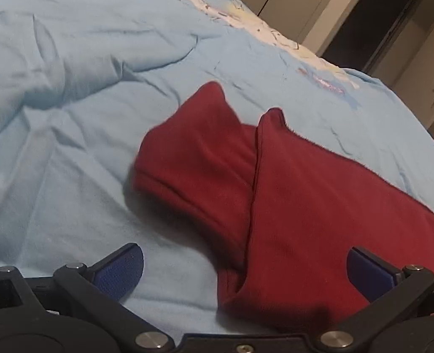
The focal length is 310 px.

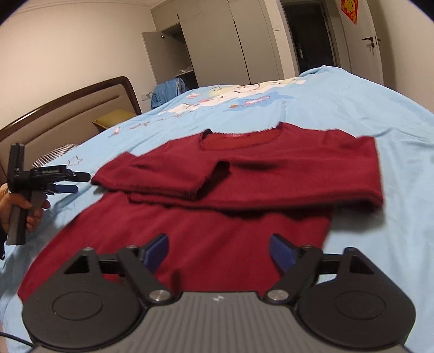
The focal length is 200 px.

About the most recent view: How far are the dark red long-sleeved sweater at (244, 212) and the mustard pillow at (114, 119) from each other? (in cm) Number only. 204.1
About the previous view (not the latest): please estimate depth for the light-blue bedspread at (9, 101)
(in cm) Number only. 16.9
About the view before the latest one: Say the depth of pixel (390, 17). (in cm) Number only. 378.9
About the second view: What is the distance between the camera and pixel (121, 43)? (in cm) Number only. 215.3
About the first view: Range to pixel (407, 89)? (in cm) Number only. 250.9
